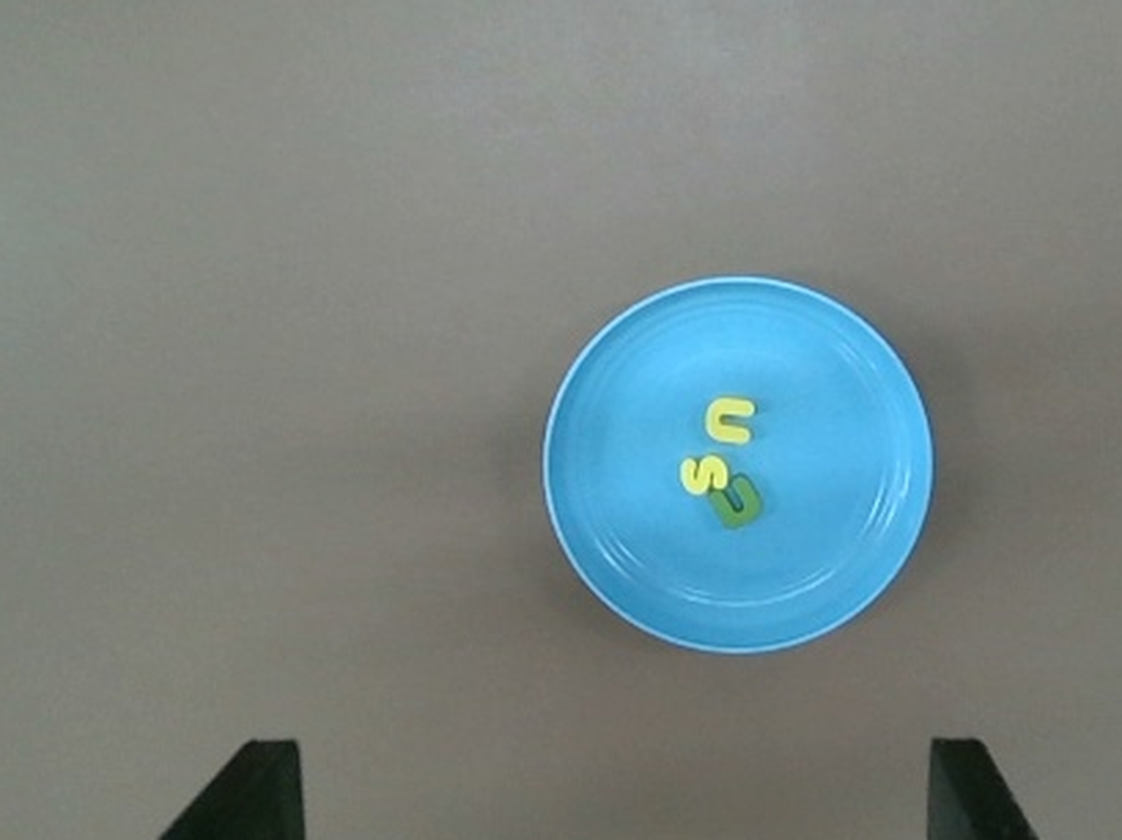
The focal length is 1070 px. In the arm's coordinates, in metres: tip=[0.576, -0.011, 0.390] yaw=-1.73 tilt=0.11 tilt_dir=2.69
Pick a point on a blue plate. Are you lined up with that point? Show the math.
Blue plate: pixel (766, 561)
Spot straight below the gripper: (689, 337)
Gap right in the image ≈ 0.039 m
Gap up in the image ≈ -0.120 m
Image right, in the arm's axes = (cos(yaw), sin(yaw)) = (cos(-1.73), sin(-1.73)) = (-0.159, -0.987)
Image up, in the arm's axes = (-sin(yaw), cos(yaw)) = (0.987, -0.159)
Move = gap right × image right + gap up × image up = 0.039 × (-0.159, -0.987) + (-0.120) × (0.987, -0.159) = (-0.125, -0.019) m
New position = tip + move = (0.576, -0.011) + (-0.125, -0.019) = (0.451, -0.030) m
Distance to move = √((-0.125)² + (-0.019)²) = 0.126 m
Lined up (within 0.02 m)? 0.126 ≥ 0.02, so no
